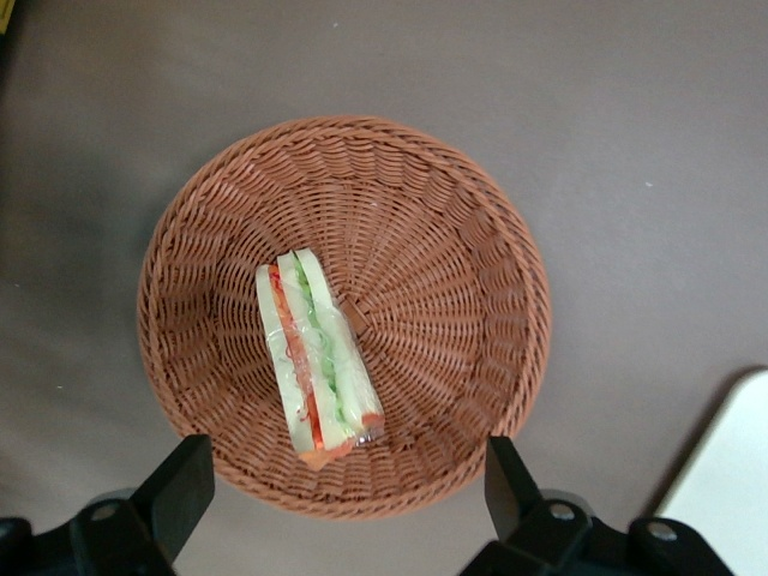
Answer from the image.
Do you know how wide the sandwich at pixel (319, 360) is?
roughly 2.1 inches
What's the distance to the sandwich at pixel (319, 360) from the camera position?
roughly 11.4 inches
